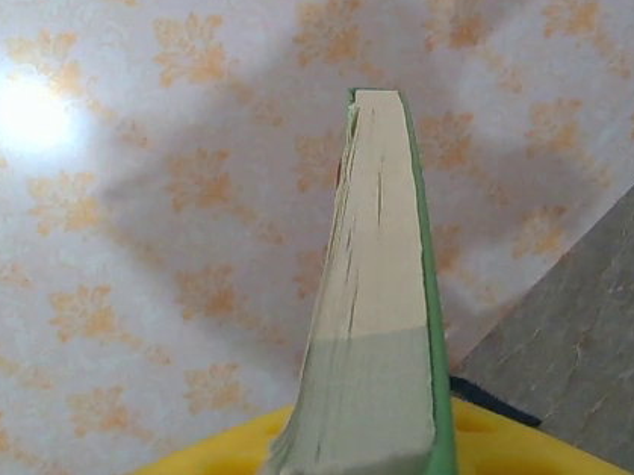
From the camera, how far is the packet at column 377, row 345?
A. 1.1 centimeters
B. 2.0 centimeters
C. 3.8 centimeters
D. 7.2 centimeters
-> D.
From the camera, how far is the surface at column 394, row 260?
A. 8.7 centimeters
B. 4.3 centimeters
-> A.
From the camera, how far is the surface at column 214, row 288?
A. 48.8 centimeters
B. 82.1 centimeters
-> A.
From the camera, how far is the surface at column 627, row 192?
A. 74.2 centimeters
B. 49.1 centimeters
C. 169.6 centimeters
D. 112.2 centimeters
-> B.
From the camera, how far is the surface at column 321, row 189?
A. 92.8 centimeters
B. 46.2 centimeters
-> B.
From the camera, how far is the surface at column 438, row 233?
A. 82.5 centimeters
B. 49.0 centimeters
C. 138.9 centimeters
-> B.
